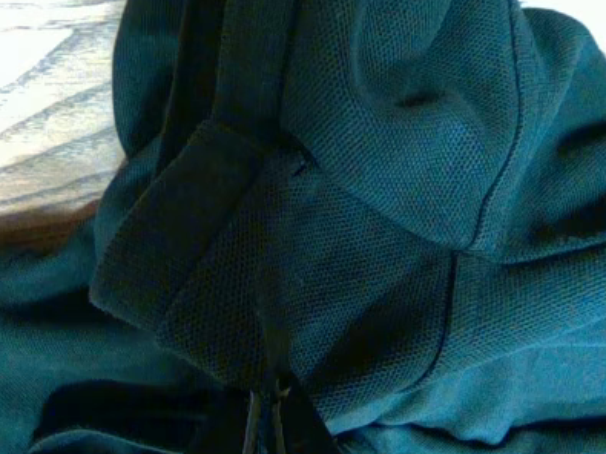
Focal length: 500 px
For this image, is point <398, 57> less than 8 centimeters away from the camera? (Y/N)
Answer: N
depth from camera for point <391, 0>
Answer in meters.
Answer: around 0.126 meters
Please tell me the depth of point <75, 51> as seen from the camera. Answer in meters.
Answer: around 0.153 meters
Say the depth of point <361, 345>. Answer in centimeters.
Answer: around 14.4 centimeters
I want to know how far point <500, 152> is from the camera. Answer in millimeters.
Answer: around 140 millimeters
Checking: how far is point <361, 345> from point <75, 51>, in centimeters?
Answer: around 12.7 centimeters
